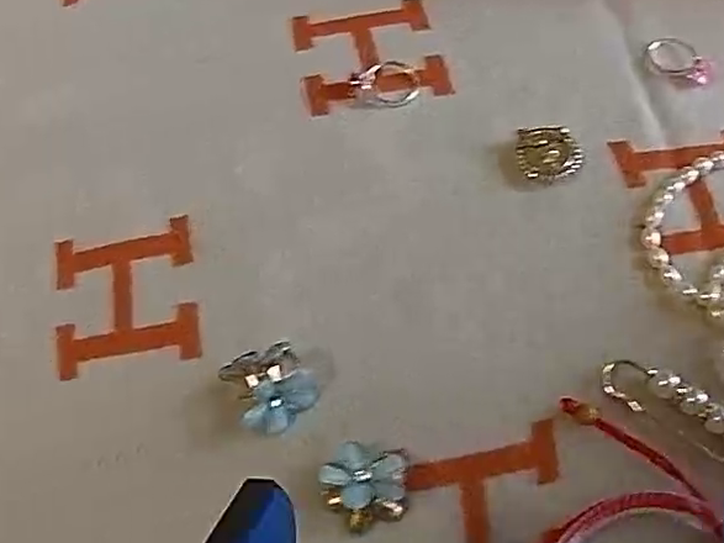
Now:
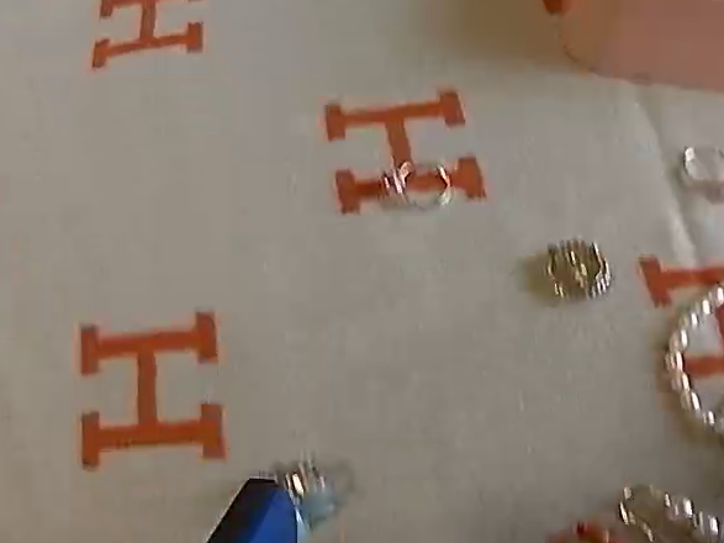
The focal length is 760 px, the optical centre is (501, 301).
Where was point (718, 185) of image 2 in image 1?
[685, 72]
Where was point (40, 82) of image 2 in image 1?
[13, 22]
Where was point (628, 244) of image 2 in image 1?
[598, 129]
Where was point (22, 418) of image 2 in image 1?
[0, 338]
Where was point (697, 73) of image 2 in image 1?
out of view
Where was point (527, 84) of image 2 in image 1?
out of view
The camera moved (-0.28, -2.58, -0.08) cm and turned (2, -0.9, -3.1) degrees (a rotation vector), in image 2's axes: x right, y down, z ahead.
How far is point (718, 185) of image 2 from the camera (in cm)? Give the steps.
In image 1: (685, 72)
Lens distortion: too large to triangulate
Depth: about 24.3 cm
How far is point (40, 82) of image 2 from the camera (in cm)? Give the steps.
In image 1: (13, 22)
Lens distortion: too large to triangulate
Depth: about 24.3 cm
